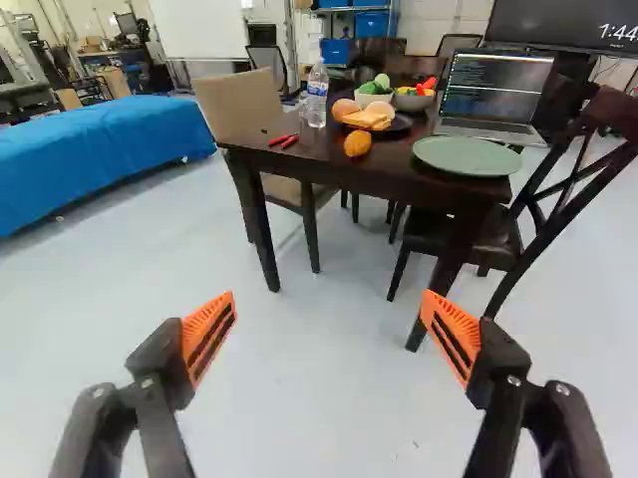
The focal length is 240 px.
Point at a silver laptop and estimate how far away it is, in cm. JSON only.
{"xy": [492, 94], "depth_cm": 76.5}
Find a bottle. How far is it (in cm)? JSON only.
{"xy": [317, 79], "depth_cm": 71.0}
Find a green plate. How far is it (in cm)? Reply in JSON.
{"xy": [469, 156], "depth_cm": 57.7}
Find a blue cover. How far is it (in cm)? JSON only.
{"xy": [58, 158], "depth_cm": 143.6}
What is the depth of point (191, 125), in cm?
205.4
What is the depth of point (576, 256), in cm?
126.0
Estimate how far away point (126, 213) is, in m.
1.663
